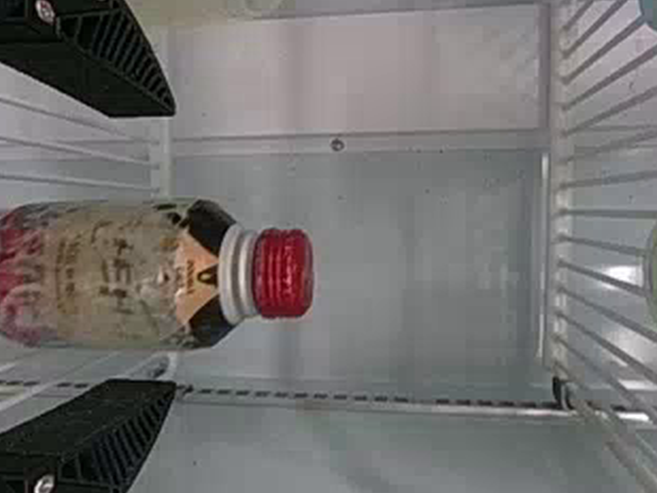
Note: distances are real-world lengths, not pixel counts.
straight-line distance the spot at pixel (143, 166) to the spot at pixel (354, 232): 16 cm.
the spot at pixel (534, 79)–the spot at pixel (647, 466) distance: 24 cm.
the spot at pixel (611, 247) distance from lens: 23 cm.
measured depth of the spot at pixel (354, 232): 34 cm.
the spot at pixel (647, 466) camera distance: 21 cm.
distance from camera to the spot at pixel (498, 394): 32 cm.
